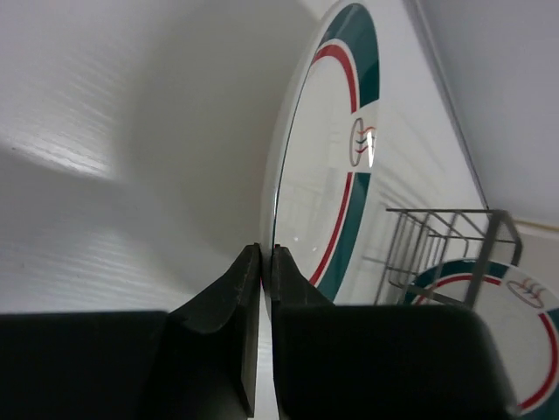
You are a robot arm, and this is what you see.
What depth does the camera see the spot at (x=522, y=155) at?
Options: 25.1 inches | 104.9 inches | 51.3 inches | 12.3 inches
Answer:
25.1 inches
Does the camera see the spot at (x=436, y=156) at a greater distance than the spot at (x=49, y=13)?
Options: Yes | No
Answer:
Yes
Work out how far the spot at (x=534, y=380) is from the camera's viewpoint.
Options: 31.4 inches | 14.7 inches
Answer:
14.7 inches
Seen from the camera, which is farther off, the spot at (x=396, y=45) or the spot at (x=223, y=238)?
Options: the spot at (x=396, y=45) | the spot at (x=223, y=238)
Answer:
the spot at (x=396, y=45)
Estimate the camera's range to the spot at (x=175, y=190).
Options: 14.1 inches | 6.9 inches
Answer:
6.9 inches
